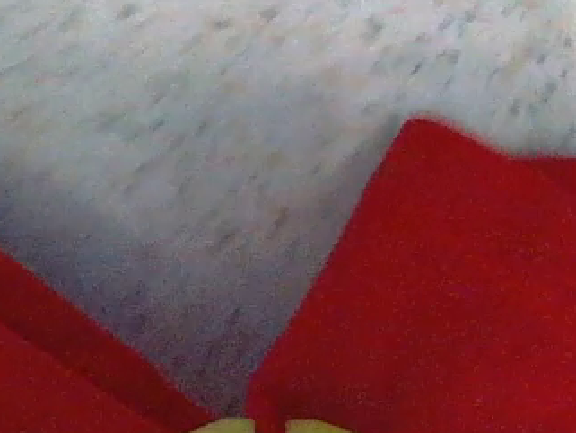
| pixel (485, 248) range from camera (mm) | 135 |
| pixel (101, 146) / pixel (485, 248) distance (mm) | 77 |
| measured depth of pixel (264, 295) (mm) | 143 |
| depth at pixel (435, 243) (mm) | 135 |
